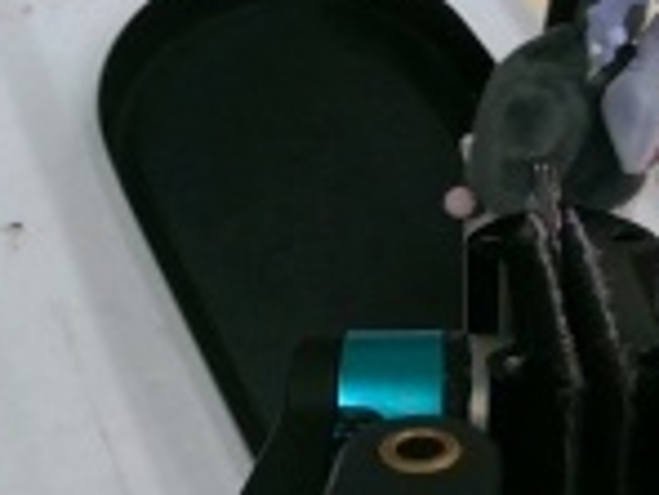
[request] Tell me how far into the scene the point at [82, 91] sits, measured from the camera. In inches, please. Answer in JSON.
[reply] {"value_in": 17}
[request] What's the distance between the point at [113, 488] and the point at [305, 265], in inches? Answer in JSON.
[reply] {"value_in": 4}
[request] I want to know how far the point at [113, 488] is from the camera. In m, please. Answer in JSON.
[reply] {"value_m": 0.34}
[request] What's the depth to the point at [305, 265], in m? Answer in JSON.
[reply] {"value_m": 0.38}
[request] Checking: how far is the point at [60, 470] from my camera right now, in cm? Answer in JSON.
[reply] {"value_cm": 34}
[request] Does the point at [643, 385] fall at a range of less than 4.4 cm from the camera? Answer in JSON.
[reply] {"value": false}
